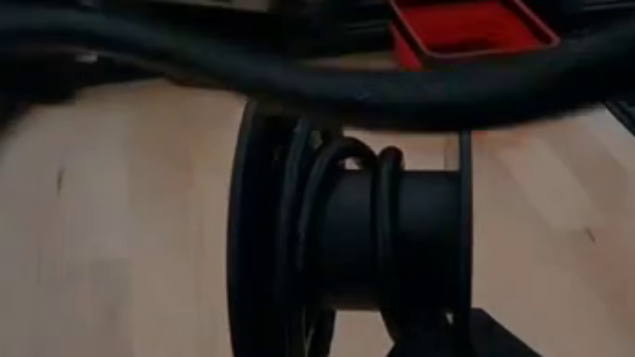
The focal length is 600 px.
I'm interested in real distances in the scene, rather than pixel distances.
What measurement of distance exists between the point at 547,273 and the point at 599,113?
194mm

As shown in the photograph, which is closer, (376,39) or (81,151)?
(81,151)

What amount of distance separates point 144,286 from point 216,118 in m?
0.17

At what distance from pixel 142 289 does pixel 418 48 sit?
0.860ft

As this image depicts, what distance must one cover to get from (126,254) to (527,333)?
0.24 m

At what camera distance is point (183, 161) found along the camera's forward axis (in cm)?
44.0

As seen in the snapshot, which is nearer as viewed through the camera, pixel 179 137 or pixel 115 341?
pixel 115 341

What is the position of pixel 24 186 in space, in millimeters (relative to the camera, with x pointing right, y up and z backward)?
(-190, -7, -423)

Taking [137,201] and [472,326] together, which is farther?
[137,201]

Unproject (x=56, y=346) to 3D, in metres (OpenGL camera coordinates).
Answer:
(-0.134, -0.088, -0.323)

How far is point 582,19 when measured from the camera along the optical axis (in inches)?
22.31

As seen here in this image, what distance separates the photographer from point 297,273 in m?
0.11

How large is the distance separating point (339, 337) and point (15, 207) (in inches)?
9.09

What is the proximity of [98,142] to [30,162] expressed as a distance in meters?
0.04

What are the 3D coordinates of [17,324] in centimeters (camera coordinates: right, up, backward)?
(-15.8, -7.9, -33.6)

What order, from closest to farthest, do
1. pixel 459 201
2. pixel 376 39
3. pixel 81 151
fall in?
pixel 459 201 < pixel 81 151 < pixel 376 39

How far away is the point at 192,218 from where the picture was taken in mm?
394

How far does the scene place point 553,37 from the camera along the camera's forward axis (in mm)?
454

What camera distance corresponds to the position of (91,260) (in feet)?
1.21

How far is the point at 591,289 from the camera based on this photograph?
0.33 m

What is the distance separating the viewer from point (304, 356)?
115 mm

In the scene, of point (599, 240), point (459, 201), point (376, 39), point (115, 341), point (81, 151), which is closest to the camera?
point (459, 201)

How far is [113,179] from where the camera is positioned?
1.397ft
